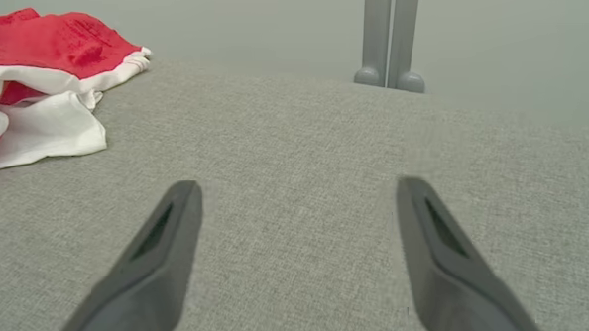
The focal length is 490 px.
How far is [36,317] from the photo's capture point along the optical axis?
0.720ft

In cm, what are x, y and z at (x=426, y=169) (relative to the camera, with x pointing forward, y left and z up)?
(29.7, -8.0, -0.3)

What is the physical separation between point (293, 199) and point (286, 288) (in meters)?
0.063

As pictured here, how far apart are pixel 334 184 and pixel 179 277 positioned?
0.665ft

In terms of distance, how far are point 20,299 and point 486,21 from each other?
24.64 inches

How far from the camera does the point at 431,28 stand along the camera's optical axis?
686 millimetres

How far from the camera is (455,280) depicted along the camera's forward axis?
3.16 inches

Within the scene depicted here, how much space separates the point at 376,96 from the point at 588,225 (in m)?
0.185

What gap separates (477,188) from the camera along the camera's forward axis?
28.2 centimetres

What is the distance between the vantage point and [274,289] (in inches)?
8.87

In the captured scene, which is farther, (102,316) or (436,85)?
(436,85)

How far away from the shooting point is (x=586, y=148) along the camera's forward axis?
326 millimetres

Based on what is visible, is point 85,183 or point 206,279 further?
point 85,183

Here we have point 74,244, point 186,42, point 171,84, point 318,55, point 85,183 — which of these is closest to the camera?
point 74,244

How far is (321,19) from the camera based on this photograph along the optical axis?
2.429 feet

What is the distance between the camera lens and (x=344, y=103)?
382 mm

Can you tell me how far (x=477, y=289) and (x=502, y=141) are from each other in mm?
278

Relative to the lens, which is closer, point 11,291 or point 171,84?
point 11,291

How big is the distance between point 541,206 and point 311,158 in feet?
0.434

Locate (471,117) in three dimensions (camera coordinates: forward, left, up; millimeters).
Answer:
(361, -130, 35)

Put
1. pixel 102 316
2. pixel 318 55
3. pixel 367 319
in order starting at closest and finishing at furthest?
1. pixel 102 316
2. pixel 367 319
3. pixel 318 55

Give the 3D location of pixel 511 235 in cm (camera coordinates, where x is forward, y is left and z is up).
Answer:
(25.1, -10.9, -3.5)

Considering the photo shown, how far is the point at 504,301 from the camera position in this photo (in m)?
0.076
